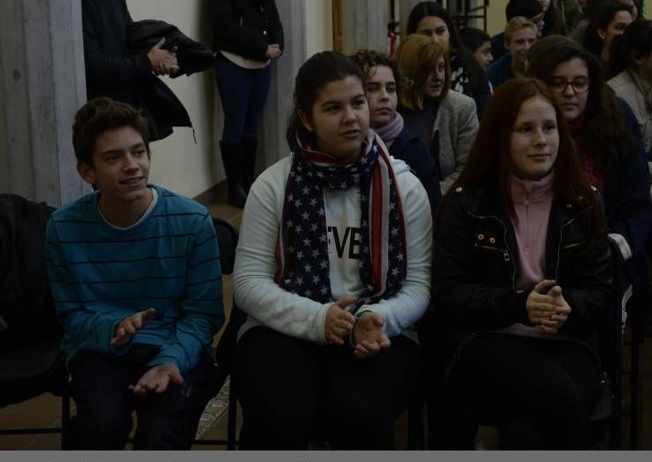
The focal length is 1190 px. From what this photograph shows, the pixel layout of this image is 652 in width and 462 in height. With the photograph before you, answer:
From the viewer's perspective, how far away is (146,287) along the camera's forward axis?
3.53 metres

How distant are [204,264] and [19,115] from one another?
150cm

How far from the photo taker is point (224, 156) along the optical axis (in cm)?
880

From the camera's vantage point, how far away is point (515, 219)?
3534 mm

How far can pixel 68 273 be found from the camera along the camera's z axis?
3522 mm

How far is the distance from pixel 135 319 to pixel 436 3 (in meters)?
4.94

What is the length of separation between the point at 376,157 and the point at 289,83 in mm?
5808

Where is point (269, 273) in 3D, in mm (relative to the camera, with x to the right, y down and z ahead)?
(-170, 127, 3583)

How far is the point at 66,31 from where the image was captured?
466 centimetres

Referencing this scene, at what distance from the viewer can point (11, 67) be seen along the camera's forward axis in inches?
182

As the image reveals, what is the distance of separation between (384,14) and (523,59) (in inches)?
161

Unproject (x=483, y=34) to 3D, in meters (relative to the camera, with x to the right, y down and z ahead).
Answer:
(1.02, -1.28, 7.71)

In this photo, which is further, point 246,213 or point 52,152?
point 52,152

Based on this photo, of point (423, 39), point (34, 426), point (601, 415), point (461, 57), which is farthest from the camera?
point (461, 57)

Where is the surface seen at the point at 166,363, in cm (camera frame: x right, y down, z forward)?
(-45, 38, 337)

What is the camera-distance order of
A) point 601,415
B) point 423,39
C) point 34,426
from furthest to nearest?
1. point 423,39
2. point 34,426
3. point 601,415

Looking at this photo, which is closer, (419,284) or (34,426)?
(419,284)

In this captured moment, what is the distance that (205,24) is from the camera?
29.0 feet

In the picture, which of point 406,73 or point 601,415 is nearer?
point 601,415

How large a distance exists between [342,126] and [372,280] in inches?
18.5

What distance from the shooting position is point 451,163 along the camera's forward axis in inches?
206

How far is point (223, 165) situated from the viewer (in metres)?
9.13

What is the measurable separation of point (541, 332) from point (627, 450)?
602 mm
